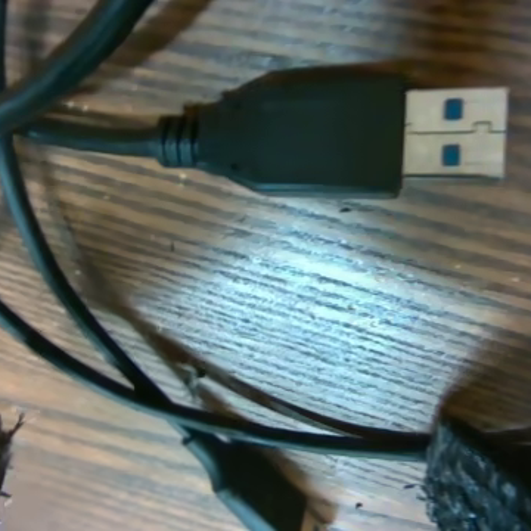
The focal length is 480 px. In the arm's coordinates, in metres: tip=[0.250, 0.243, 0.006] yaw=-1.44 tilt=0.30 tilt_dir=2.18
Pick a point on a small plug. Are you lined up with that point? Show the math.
Small plug: pixel (251, 487)
Going straight down, the gripper lands at: (242, 383)
Offset right in the picture: about 0.005 m
Offset up in the picture: about -0.026 m
Picture right, in the arm's axes = (cos(yaw), sin(yaw)) = (cos(-1.44), sin(-1.44)) = (0.130, -0.991)
Picture up, in the arm's axes = (-sin(yaw), cos(yaw)) = (0.991, 0.130)
Move = offset right * picture right + offset up * picture up = 0.005 * (0.130, -0.991) + (-0.026) * (0.991, 0.130) = (-0.025, -0.008) m
New position = tip + move = (0.250, 0.243) + (-0.025, -0.008) = (0.225, 0.235) m
Distance to move = sqrt((-0.025)^2 + (-0.008)^2) = 0.026 m
Lined up (within 0.02 m)? 0.026 >= 0.02, so no
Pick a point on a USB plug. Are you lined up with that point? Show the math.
USB plug: pixel (348, 133)
Going straight down, the gripper lands at: (242, 383)
Offset right in the picture: about 0.015 m
Offset up in the picture: about 0.062 m
Picture right, in the arm's axes = (cos(yaw), sin(yaw)) = (cos(-1.44), sin(-1.44)) = (0.130, -0.991)
Picture up, in the arm's axes = (-sin(yaw), cos(yaw)) = (0.991, 0.130)
Move = offset right * picture right + offset up * picture up = 0.015 * (0.130, -0.991) + 0.062 * (0.991, 0.130) = (0.063, -0.007) m
New position = tip + move = (0.250, 0.243) + (0.063, -0.007) = (0.313, 0.236) m
Distance to move = sqrt(0.063^2 + (-0.007)^2) = 0.063 m
Lined up (within 0.02 m)? 0.063 >= 0.02, so no
